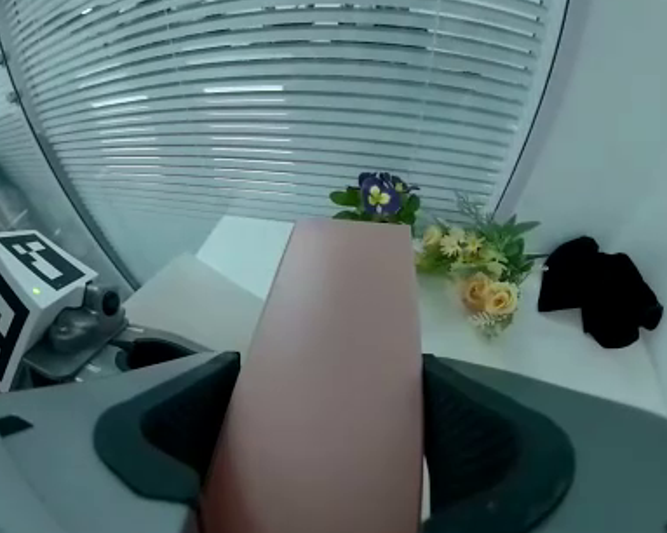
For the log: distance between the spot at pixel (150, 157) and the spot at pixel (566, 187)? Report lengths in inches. 30.4 inches
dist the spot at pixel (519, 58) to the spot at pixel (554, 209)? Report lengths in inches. 9.8 inches
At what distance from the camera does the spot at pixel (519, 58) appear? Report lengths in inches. 9.9 inches
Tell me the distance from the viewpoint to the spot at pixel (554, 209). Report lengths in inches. 14.3 inches
